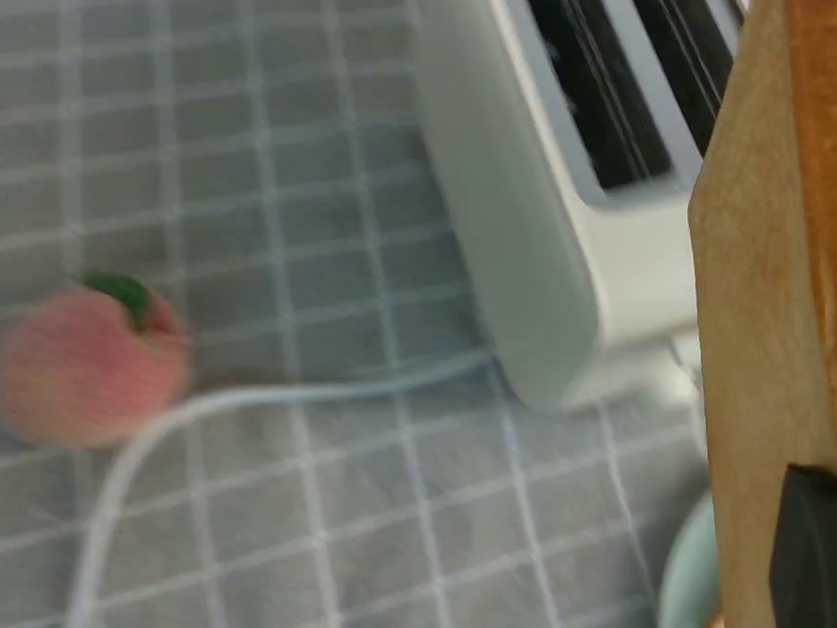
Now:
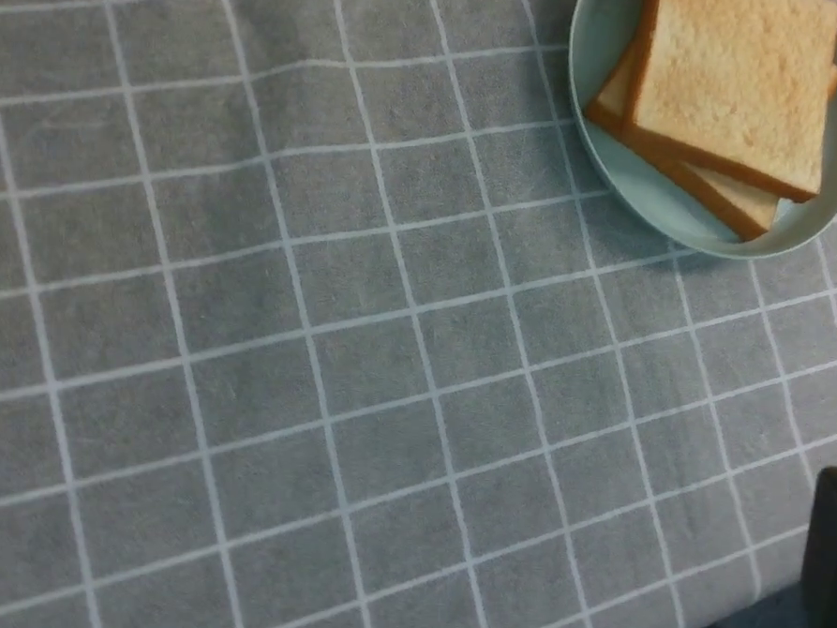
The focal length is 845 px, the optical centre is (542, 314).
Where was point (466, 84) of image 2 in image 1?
out of view
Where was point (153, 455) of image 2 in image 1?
out of view
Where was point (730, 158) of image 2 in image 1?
out of view
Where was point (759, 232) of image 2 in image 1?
out of view
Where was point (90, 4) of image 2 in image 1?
out of view
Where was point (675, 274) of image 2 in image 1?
out of view
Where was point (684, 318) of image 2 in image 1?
out of view
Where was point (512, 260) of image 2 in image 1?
out of view
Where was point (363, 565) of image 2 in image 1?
out of view
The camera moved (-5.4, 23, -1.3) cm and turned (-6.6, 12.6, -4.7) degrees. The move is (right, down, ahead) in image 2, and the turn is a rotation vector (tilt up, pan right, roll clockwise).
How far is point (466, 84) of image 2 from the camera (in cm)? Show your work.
Same point in image 1: out of view, so can't triangulate
Depth by eye ≈ 41.3 cm
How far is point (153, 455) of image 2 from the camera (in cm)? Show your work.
Same point in image 1: out of view, so can't triangulate
Depth by eye ≈ 32.8 cm
